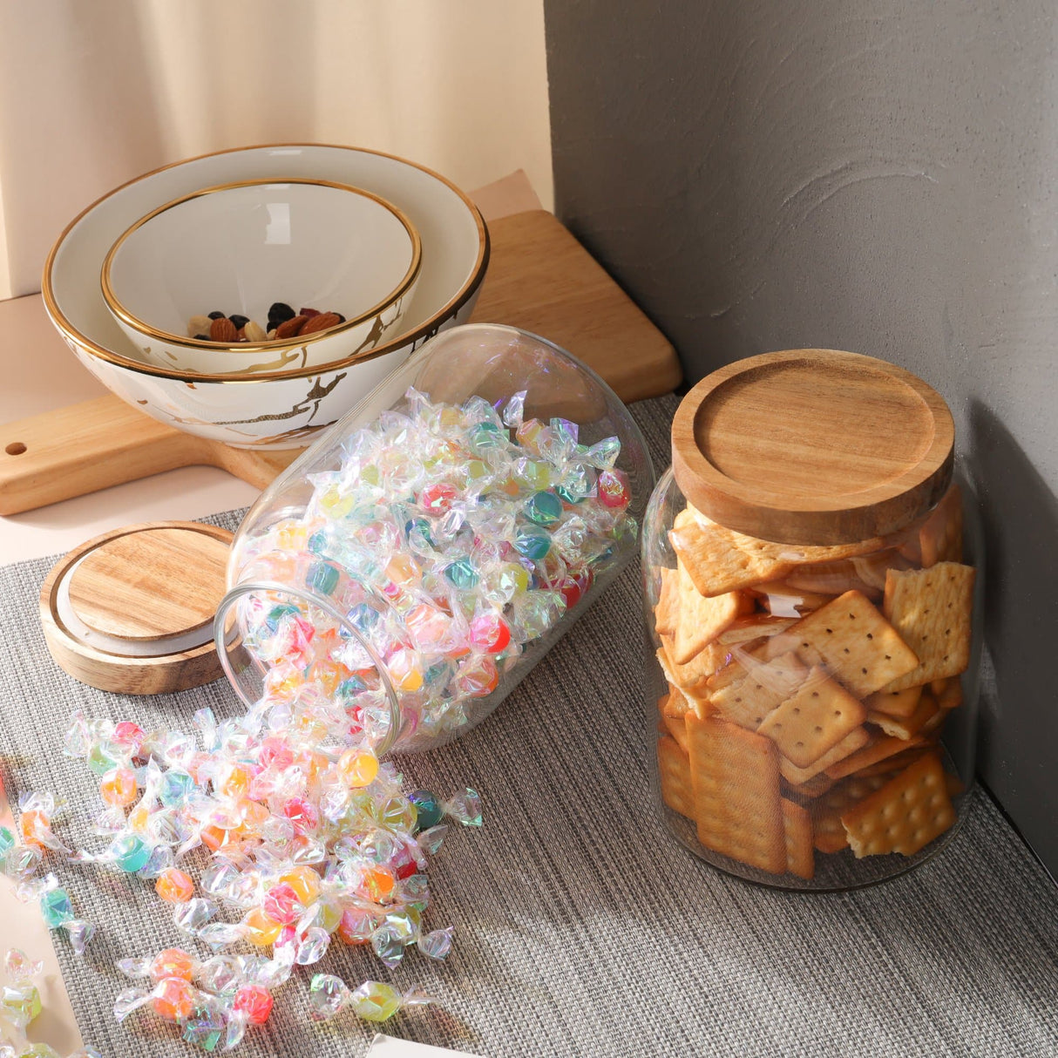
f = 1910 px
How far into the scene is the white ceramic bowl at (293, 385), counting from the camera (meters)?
It's 0.810 m away.
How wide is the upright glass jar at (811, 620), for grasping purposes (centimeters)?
Something like 11.5 cm.
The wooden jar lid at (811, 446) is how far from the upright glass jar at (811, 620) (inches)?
That's roughly 2.3 in.
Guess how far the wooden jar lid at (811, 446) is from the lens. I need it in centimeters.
That's 64.1 cm.
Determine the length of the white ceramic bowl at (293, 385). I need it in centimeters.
It's 19.6 cm long.
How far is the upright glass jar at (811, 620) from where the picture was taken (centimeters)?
It's about 64.0 cm away.
